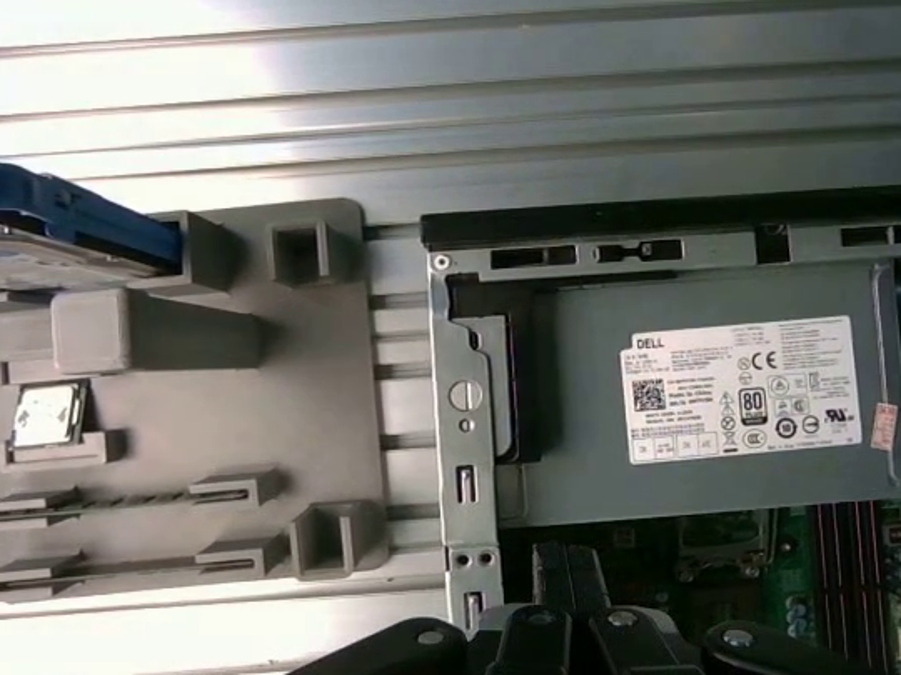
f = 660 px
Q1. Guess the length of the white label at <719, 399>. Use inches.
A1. It's about 3.0 in long.

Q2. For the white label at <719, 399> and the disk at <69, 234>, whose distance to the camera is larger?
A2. The disk is deeper.

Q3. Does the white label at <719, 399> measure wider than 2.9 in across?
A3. nope

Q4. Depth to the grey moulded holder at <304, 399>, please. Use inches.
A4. I'd estimate 14.4 in.

